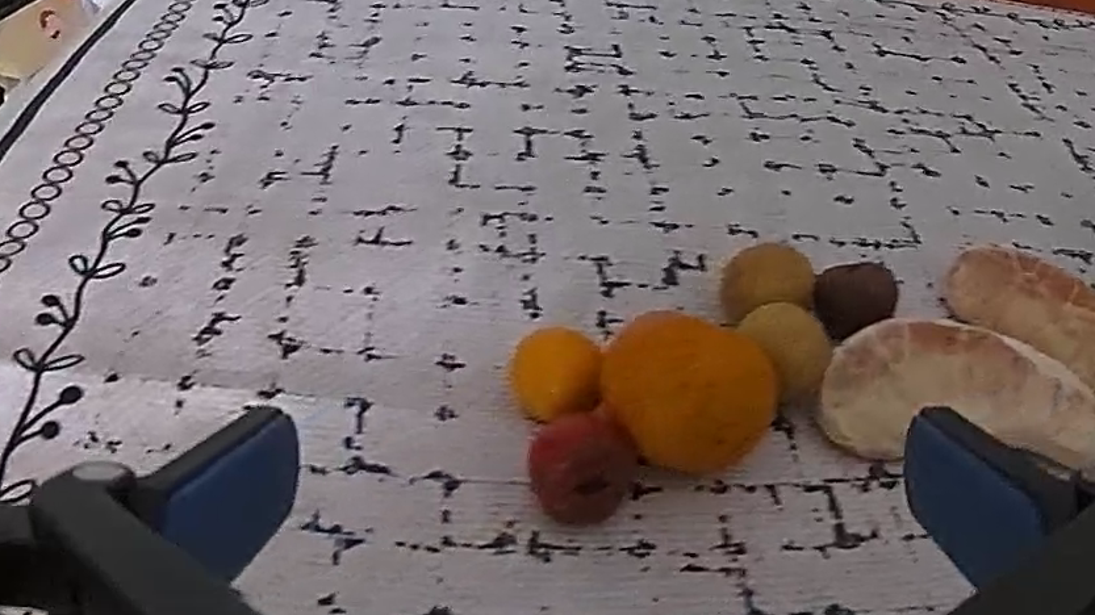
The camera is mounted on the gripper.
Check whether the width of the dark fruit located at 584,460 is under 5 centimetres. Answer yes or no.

yes

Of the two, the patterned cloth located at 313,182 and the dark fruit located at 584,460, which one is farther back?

the patterned cloth

